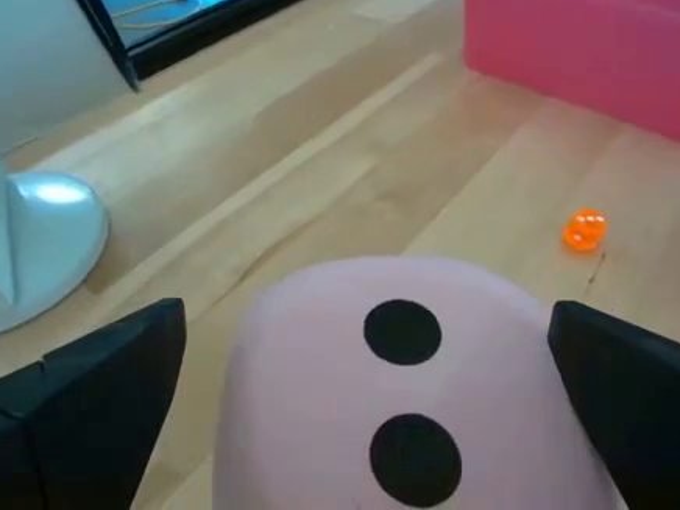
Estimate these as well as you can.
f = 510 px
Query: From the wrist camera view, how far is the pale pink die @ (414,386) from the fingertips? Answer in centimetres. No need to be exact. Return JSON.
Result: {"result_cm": 2}
